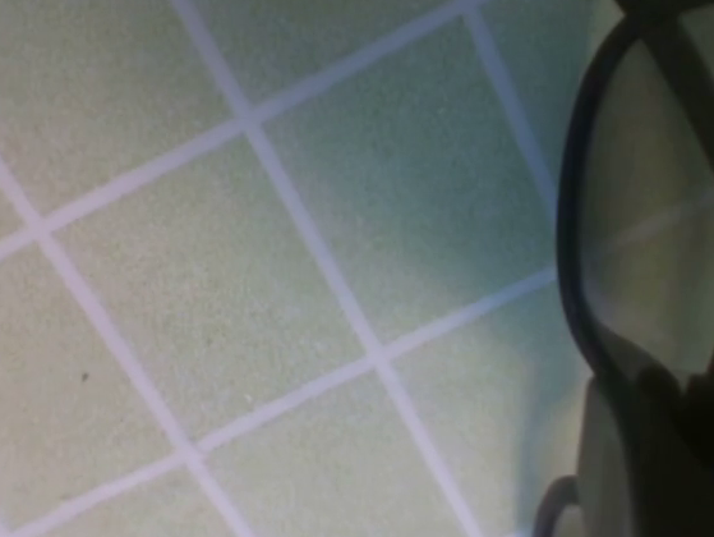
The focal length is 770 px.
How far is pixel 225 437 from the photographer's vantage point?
142 mm

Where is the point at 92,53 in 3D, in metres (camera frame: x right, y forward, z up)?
(-0.040, 0.122, 0.033)

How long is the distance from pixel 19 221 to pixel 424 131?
0.222 ft

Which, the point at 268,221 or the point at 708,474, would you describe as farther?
the point at 268,221

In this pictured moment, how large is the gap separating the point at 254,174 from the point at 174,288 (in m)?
0.024

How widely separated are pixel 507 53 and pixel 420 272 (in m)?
0.039

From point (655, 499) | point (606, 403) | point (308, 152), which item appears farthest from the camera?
point (308, 152)

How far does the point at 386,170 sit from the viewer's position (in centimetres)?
13.0

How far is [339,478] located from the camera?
145 millimetres

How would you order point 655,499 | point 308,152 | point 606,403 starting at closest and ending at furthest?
point 655,499 < point 606,403 < point 308,152

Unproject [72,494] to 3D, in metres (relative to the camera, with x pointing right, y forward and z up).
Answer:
(-0.052, 0.143, -0.041)

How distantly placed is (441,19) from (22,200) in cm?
7.3

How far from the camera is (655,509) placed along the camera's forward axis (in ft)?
0.240

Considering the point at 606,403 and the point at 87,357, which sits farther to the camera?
the point at 87,357

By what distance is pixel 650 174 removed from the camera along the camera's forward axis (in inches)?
5.17

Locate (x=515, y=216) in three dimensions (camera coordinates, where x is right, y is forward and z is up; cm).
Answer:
(2.7, 13.3, 0.9)

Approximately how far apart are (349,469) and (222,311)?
0.128 ft

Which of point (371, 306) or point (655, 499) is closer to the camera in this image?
point (655, 499)

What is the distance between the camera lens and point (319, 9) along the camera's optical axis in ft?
0.400

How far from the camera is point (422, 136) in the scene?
0.128m

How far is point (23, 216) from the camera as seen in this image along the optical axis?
12.8 centimetres

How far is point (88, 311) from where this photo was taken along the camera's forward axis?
0.134 metres
